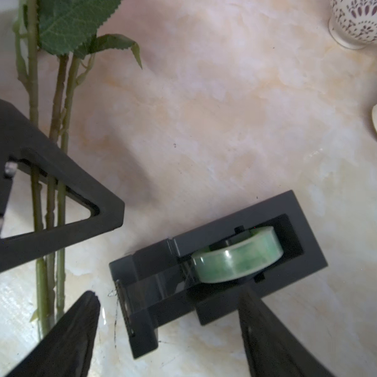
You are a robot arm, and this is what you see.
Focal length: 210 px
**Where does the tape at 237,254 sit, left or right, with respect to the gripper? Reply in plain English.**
Confirmed: right.

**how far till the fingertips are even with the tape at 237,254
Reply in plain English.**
I'd say 1.6 cm.

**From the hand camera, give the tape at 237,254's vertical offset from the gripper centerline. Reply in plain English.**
Jog 1.1 cm up.

